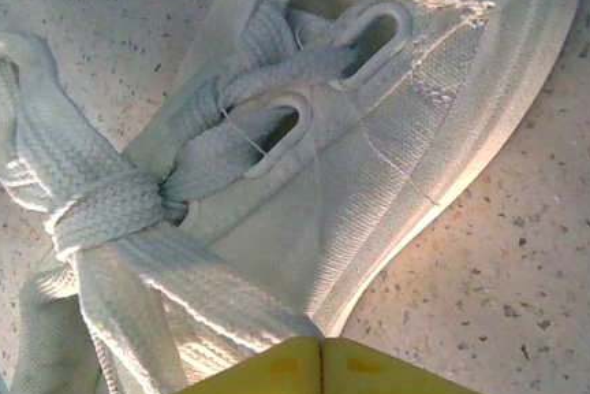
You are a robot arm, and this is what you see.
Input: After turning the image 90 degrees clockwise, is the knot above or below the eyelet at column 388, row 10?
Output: above
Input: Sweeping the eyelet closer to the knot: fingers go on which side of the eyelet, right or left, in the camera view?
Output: right
